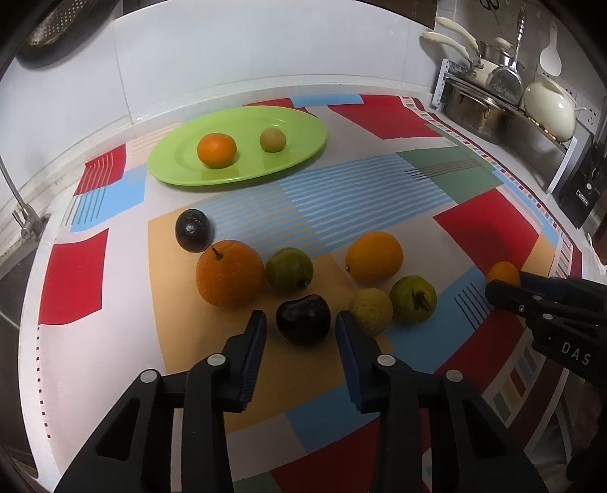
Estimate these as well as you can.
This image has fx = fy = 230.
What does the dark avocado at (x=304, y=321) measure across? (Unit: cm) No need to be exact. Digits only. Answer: 3
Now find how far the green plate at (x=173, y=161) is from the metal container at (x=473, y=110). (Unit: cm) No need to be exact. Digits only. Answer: 63
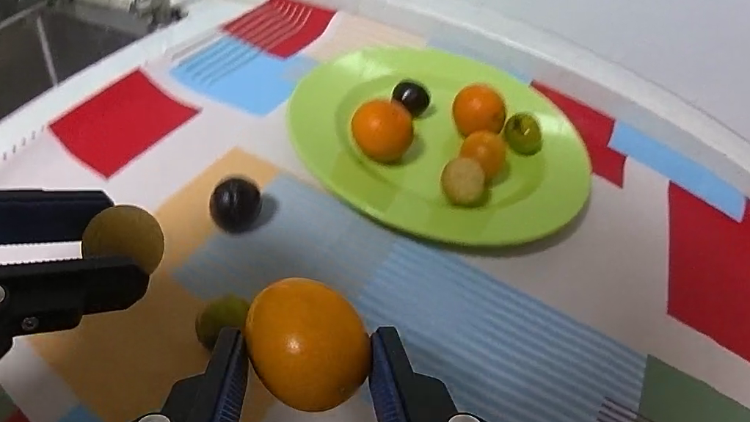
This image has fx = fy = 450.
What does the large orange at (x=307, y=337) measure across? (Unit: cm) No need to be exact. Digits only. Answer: 3
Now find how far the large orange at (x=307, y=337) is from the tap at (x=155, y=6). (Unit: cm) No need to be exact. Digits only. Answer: 48
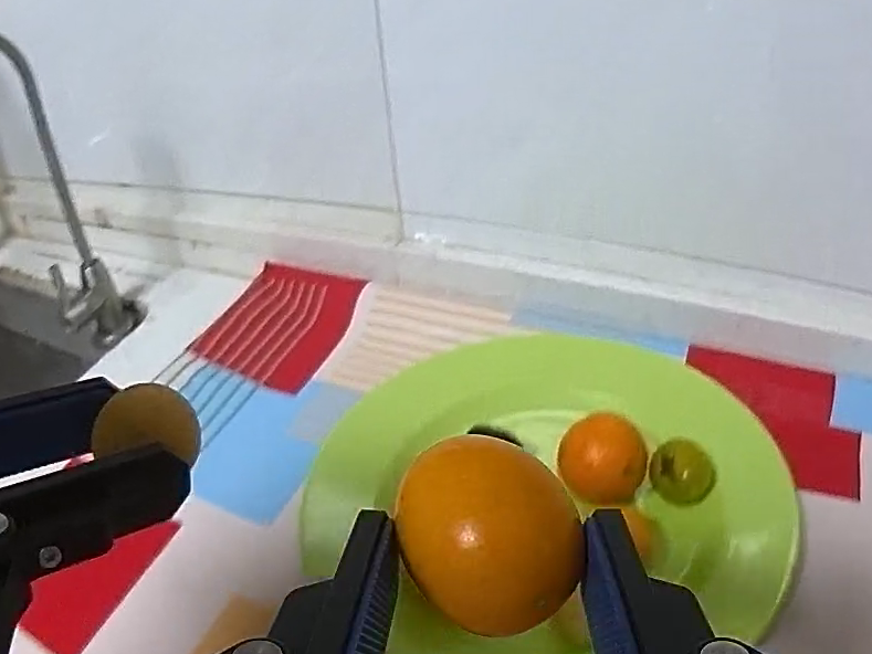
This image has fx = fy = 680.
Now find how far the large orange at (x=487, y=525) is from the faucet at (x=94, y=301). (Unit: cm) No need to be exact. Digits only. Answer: 44
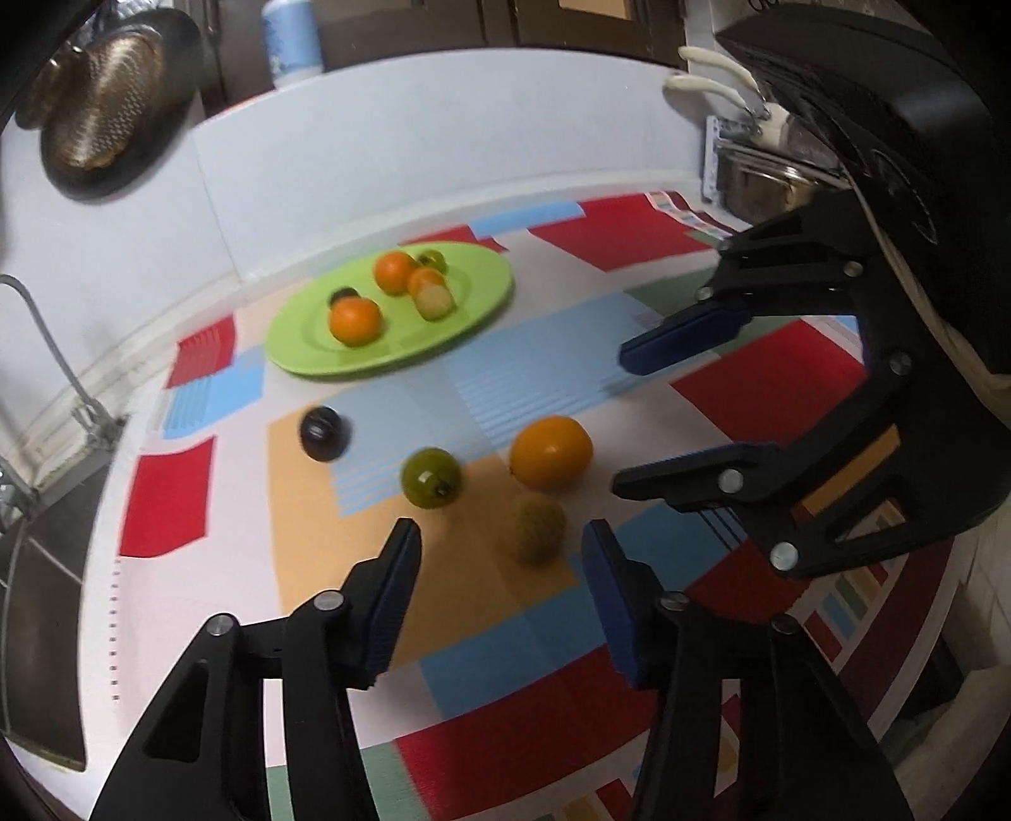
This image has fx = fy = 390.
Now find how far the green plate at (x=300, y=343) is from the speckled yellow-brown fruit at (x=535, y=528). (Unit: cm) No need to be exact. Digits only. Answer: 25
